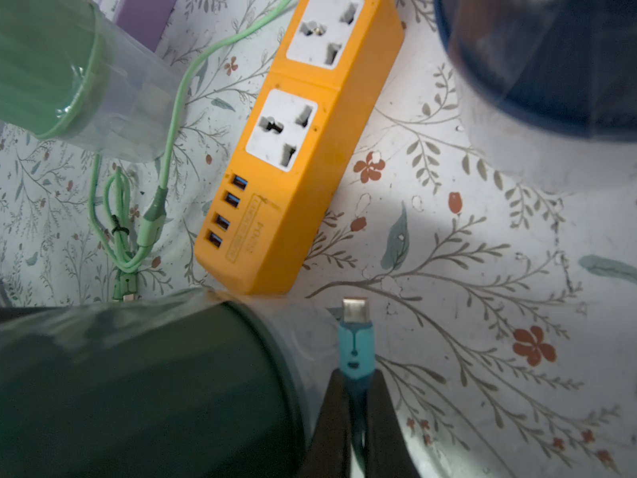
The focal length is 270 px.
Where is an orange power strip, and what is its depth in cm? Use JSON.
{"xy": [343, 38], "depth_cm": 12.8}
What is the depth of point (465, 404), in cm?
11.2
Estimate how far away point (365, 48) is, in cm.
12.8
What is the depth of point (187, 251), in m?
0.195
